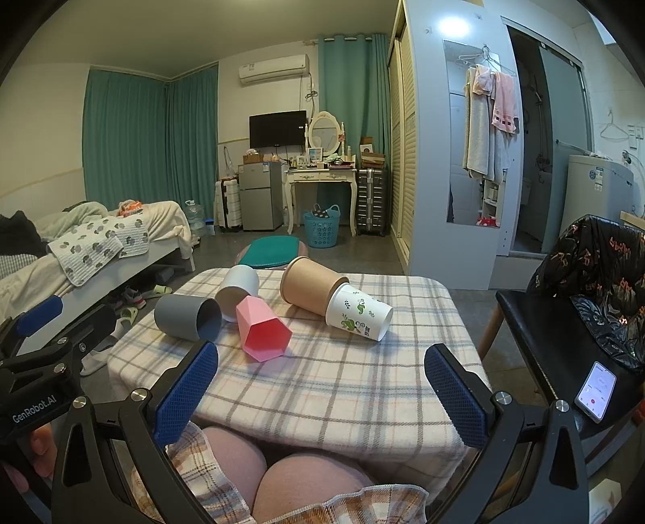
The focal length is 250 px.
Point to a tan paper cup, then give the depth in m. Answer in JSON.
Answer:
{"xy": [312, 286], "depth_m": 0.391}

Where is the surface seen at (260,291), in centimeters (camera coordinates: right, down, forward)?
(-12.9, 4.3, 50.9)

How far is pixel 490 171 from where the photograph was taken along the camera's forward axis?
110.8 cm

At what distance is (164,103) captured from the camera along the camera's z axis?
8.602 ft

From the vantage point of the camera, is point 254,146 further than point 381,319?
Yes

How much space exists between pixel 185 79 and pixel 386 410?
443.8cm

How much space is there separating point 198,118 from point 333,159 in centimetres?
222.7

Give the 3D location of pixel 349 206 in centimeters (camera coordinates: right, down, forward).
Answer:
(31.1, -73.1, 275.2)

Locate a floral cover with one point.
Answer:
(581, 290)

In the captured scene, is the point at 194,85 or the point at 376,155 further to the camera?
the point at 194,85

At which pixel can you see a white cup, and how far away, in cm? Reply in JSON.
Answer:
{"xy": [238, 288], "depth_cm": 38.2}

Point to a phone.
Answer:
(596, 391)

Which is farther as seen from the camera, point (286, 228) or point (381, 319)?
point (286, 228)

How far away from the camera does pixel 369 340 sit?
0.357 m

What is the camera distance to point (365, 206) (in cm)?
252.2

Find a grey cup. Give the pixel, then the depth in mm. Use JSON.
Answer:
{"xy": [187, 317], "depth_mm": 321}

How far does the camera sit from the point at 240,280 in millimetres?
404

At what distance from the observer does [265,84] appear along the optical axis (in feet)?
8.165

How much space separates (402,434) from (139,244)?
1.637 meters

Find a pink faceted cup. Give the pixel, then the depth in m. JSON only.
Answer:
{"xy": [262, 332], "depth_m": 0.309}

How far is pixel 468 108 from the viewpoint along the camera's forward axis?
103.9 centimetres

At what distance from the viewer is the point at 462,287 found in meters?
1.514

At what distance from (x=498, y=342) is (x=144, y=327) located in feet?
4.701
